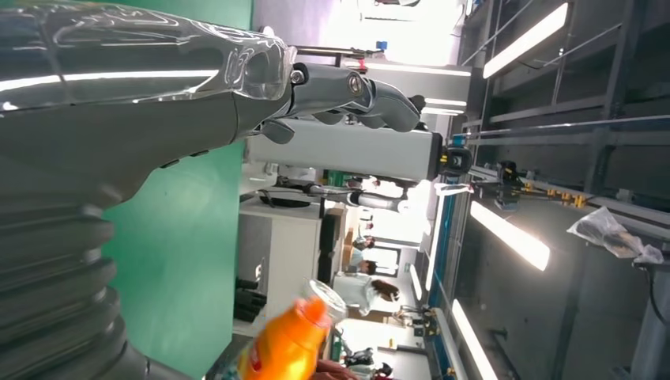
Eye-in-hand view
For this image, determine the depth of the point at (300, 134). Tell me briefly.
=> Roughly 5.1 feet from the viewpoint.
